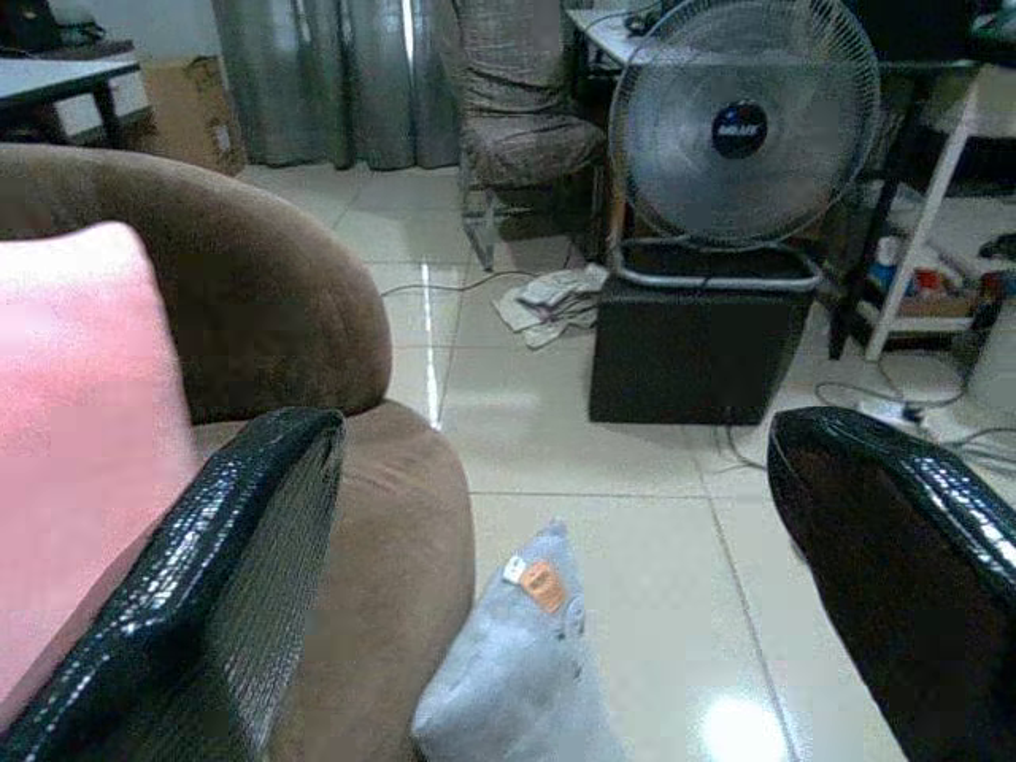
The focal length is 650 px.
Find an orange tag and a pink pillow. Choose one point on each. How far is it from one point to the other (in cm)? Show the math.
Orange tag: pixel (542, 580), depth ≈ 64.8 cm
Pink pillow: pixel (97, 451), depth ≈ 29.7 cm
Difference in the image plane ≈ 28.1 cm
Depth difference = 64.8 − 29.7 = 35.1 cm
Total distance = √(difference in the image plane² + depth difference²) = √(28.1² + 35.1²) = 45.0 cm
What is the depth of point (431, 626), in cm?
61.7
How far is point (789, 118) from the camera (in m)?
1.11
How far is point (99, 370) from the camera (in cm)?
32.8
